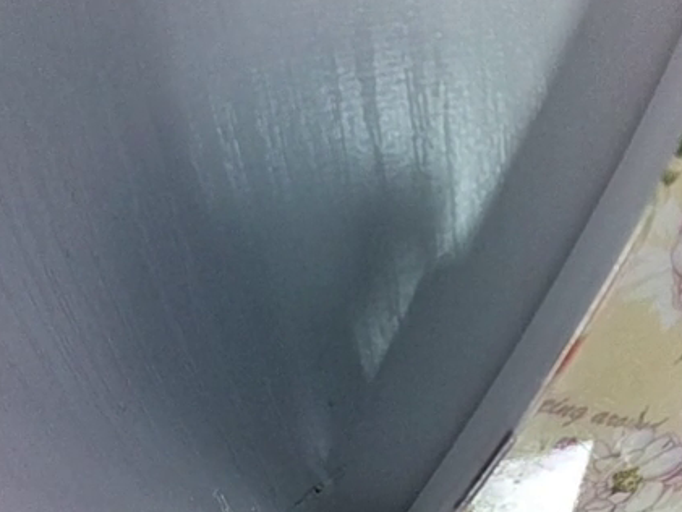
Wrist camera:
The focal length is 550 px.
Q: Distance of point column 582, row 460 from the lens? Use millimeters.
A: Its depth is about 87 millimetres.
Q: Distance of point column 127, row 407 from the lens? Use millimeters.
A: Its depth is about 73 millimetres.
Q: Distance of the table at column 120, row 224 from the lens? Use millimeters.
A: Its depth is about 60 millimetres.
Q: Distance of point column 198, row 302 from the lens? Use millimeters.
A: Its depth is about 66 millimetres.
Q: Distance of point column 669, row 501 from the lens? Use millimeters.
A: Its depth is about 102 millimetres.
